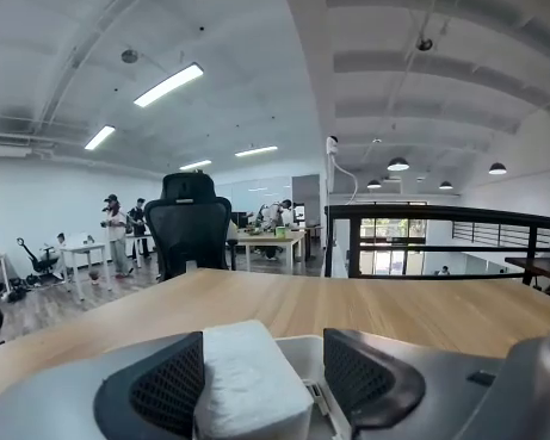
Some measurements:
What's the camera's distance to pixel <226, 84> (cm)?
308 cm

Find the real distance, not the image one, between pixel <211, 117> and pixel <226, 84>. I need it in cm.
131 cm

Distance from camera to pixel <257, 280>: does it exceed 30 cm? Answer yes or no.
yes

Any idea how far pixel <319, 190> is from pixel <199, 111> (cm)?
399 cm

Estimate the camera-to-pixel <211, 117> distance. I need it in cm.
421 cm

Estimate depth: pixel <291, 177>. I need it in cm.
570 cm

